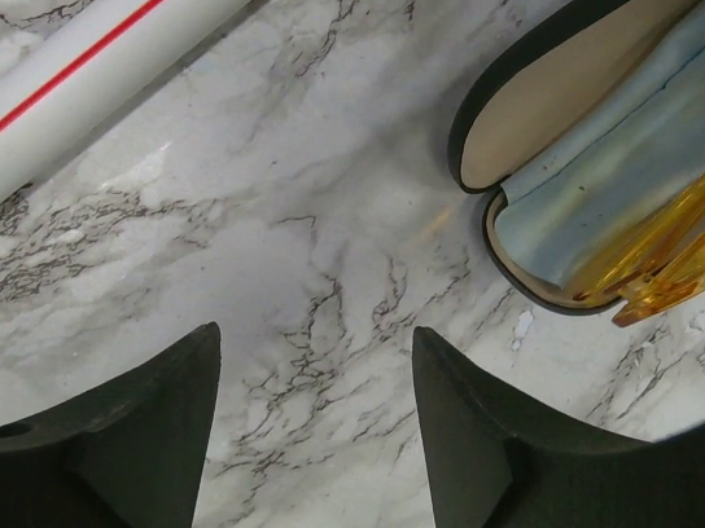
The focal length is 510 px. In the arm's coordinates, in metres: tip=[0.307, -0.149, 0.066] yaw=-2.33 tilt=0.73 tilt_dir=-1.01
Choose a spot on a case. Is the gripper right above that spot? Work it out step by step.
Case: pixel (569, 64)
Where the gripper would land: (292, 300)
Error right in the picture ≈ 0.082 m
Error up in the picture ≈ 0.082 m
Picture right, in the arm's axes = (cos(yaw), sin(yaw)) = (cos(-2.33), sin(-2.33)) = (-0.688, -0.725)
Picture up, in the arm's axes = (-sin(yaw), cos(yaw)) = (0.725, -0.688)
Move = error right × picture right + error up × picture up = 0.082 × (-0.688, -0.725) + 0.082 × (0.725, -0.688) = (0.003, -0.116) m
New position = tip + move = (0.307, -0.149) + (0.003, -0.116) = (0.310, -0.265) m
Length of the move = √(0.003² + (-0.116)²) = 0.116 m
Lined up (within 0.02 m)? 0.116 ≥ 0.02, so no
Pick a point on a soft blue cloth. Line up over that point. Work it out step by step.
Soft blue cloth: pixel (678, 113)
Where the gripper would land: (292, 300)
Error right in the picture ≈ 0.134 m
Error up in the picture ≈ 0.069 m
Picture right, in the arm's axes = (cos(yaw), sin(yaw)) = (cos(-2.33), sin(-2.33)) = (-0.688, -0.725)
Picture up, in the arm's axes = (-sin(yaw), cos(yaw)) = (0.725, -0.688)
Move = error right × picture right + error up × picture up = 0.134 × (-0.688, -0.725) + 0.069 × (0.725, -0.688) = (-0.042, -0.145) m
New position = tip + move = (0.307, -0.149) + (-0.042, -0.145) = (0.265, -0.294) m
Length of the move = √((-0.042)² + (-0.145)²) = 0.151 m
Lined up before moving (within 0.02 m)? 0.151 ≥ 0.02, so no
